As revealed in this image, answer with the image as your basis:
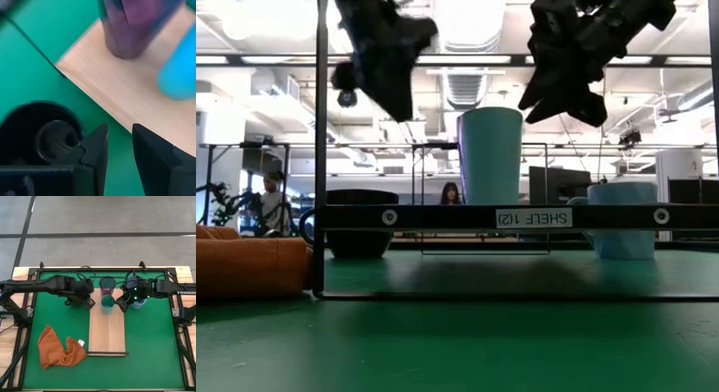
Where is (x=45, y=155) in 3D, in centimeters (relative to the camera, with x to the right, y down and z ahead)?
(-8.1, 8.9, 27.5)

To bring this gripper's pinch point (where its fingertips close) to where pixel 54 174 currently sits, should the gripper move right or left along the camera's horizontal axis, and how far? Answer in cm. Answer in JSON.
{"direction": "left", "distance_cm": 2.3}

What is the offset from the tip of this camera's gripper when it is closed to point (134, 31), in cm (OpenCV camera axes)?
(1.8, -7.9, 4.6)

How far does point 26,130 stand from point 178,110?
0.22m

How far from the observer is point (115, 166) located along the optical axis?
0.946 feet

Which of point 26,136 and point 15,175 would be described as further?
point 26,136

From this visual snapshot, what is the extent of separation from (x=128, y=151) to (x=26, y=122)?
0.17 meters

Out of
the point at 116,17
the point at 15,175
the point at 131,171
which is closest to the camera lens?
the point at 15,175

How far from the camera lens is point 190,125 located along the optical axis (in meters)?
0.24

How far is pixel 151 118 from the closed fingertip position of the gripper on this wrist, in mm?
145

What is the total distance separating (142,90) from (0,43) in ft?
0.85

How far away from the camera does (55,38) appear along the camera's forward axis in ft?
1.04

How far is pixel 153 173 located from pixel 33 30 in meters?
0.32

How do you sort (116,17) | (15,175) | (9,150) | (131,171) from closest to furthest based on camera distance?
(15,175), (116,17), (9,150), (131,171)

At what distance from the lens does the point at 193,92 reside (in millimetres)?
172

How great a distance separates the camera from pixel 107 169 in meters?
0.29

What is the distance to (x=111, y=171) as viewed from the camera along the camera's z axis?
287 millimetres

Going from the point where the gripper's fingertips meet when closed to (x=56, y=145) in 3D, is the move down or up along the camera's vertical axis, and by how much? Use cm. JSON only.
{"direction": "down", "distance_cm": 5.4}

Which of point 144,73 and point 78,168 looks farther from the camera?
point 144,73

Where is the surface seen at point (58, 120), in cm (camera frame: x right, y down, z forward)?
(-6.1, 3.6, 27.7)

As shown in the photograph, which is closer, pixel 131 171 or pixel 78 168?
pixel 78 168

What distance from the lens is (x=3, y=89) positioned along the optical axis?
304mm

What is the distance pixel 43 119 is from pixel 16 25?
7.24 inches

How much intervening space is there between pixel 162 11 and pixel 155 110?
0.472 feet

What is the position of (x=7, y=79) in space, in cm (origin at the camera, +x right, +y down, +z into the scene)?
(-15.4, -3.2, 30.6)

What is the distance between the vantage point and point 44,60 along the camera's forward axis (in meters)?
0.31

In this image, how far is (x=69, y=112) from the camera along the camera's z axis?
0.661 ft
